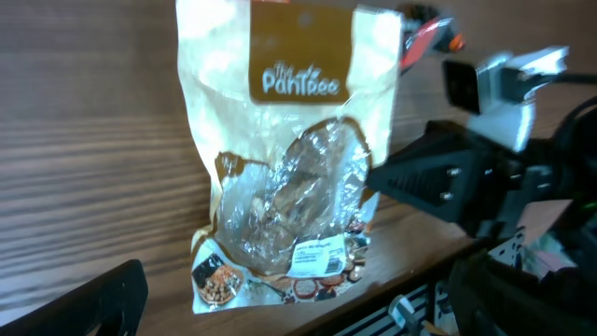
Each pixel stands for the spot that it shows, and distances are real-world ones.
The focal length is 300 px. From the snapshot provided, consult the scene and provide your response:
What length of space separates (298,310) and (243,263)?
0.117 m

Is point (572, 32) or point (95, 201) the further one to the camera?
point (572, 32)

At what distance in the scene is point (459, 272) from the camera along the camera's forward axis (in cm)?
9.0

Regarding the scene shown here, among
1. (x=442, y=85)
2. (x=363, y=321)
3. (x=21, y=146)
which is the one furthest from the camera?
(x=442, y=85)

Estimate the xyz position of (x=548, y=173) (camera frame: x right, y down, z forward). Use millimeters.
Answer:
(186, 3, 222)

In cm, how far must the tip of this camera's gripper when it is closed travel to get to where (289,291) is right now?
15.9

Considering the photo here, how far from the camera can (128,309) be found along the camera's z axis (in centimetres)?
8.5

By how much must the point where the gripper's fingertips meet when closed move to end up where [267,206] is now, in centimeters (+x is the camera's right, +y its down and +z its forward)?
(-2.1, -0.7, 11.6)

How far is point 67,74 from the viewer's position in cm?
18.0

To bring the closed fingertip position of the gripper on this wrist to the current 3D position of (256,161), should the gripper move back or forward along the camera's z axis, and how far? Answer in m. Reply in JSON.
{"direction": "forward", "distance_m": 0.107}

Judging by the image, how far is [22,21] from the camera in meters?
0.167

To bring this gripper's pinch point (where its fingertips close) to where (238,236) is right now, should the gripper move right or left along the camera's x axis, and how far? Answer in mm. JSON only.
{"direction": "left", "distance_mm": 41}

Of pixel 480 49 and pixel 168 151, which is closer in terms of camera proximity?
pixel 168 151

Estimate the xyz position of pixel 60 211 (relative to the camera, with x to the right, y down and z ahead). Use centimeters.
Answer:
(-15.1, 2.7, 18.9)

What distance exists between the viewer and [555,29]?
47.3 centimetres

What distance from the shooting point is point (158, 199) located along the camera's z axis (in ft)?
0.714

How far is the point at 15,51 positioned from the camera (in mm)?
167

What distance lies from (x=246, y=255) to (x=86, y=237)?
10.6 cm

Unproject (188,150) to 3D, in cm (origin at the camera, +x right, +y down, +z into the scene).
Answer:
(-8.1, -1.3, 22.3)

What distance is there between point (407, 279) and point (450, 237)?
3.63 inches

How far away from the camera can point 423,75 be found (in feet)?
1.103

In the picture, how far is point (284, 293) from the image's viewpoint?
24.0 centimetres

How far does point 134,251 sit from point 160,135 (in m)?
0.085

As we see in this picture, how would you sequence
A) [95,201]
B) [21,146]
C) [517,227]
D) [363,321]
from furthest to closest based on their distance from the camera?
1. [363,321]
2. [517,227]
3. [95,201]
4. [21,146]

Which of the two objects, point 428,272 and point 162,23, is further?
point 428,272

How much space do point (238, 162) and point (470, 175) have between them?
16.9cm

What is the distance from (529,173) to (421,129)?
0.150m
